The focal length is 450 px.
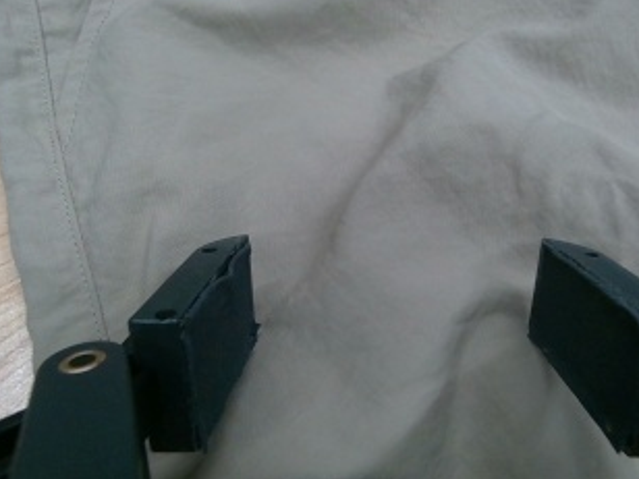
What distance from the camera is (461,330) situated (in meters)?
0.093

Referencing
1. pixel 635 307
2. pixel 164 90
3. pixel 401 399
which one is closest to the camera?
pixel 635 307

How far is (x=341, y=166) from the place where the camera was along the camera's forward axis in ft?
0.378

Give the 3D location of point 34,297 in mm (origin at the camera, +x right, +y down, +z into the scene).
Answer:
(-67, 14, 110)

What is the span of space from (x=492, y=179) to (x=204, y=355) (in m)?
0.081

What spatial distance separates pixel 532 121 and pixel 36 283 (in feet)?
0.435

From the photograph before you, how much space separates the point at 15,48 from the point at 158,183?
8.5 cm

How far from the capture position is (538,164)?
0.363ft

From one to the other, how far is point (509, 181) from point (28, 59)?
148mm

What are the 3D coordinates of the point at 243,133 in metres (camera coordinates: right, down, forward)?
(-0.020, -0.028, 0.120)

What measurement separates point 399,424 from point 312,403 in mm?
17

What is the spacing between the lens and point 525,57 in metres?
0.138

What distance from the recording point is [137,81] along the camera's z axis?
0.134m

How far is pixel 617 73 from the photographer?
5.31 inches

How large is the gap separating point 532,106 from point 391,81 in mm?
42

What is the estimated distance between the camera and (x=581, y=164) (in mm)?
111

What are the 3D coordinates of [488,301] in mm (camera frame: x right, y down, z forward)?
(37, 14, 96)

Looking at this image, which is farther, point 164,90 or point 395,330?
point 164,90

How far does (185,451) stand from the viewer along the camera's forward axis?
0.231ft

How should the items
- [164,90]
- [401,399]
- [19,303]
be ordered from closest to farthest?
[401,399] → [19,303] → [164,90]

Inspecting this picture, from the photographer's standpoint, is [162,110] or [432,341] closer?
[432,341]

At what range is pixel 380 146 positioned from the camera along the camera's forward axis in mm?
120

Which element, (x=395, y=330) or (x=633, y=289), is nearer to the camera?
(x=633, y=289)
